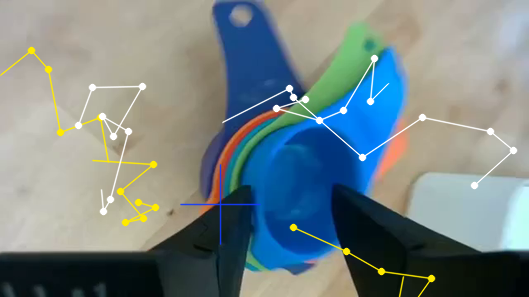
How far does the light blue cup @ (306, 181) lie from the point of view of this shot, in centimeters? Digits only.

13.4

